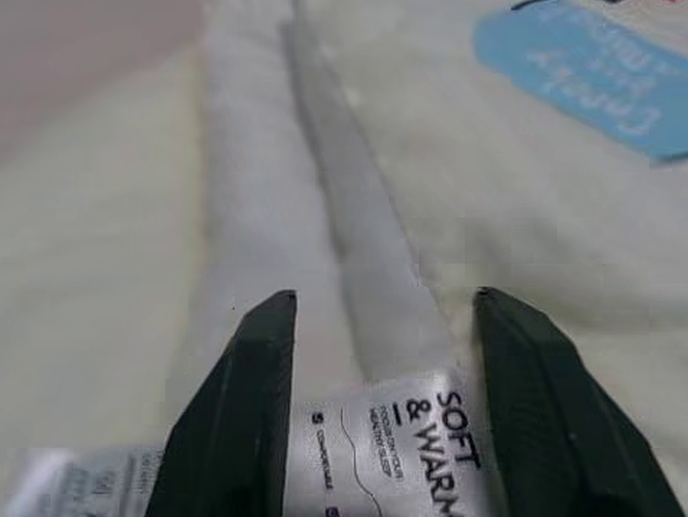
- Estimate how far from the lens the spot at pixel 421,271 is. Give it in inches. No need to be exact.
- 5 inches
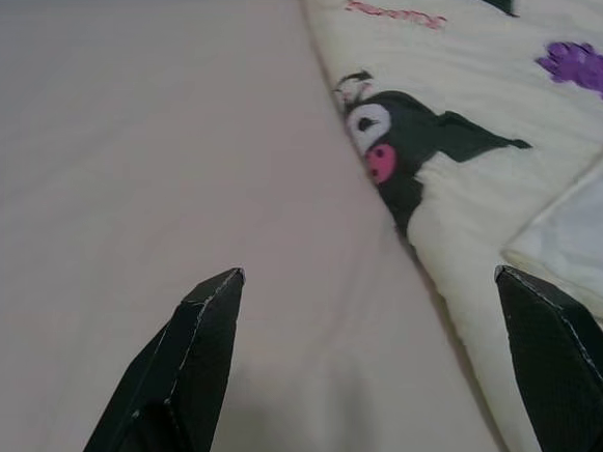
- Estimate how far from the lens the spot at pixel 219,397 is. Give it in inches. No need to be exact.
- 4 inches
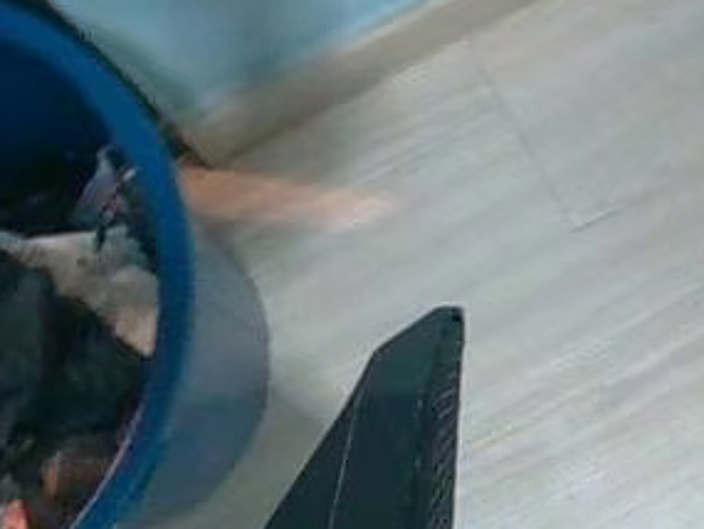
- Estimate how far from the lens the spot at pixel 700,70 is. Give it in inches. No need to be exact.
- 26 inches
